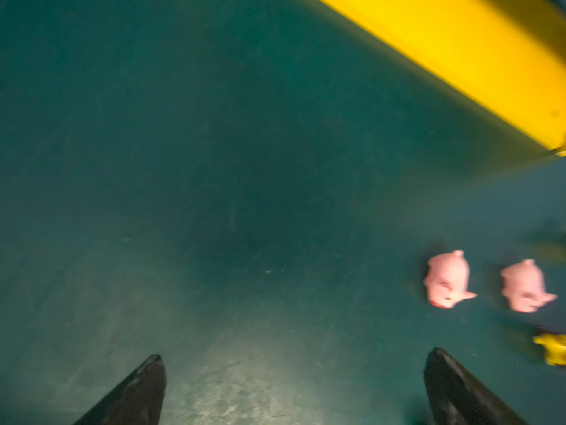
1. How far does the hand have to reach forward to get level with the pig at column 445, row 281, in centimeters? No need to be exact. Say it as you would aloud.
twelve centimetres
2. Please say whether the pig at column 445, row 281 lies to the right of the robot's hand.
yes
